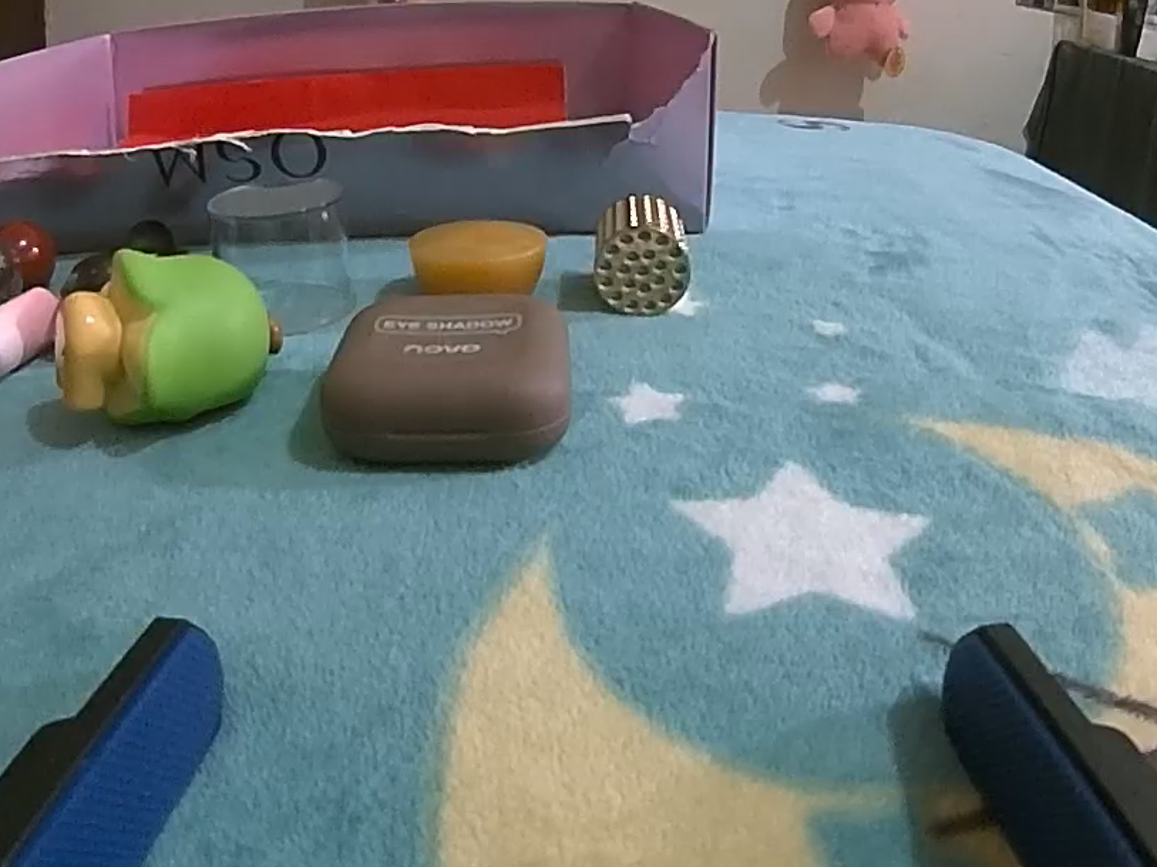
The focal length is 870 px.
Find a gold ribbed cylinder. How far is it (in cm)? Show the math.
Pixel: (638, 241)
Endpoints: (595, 255), (688, 255)
Size in the image = 688 - 595 = 93 px
True size: about 2.4 cm
Distance = focal length * true size / size in the image = 870 * 2.4 / 93 = 22.5 cm
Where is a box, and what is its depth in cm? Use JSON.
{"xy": [22, 138], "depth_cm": 34.7}
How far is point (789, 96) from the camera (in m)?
1.394
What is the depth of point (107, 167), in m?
0.247
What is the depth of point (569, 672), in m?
0.115
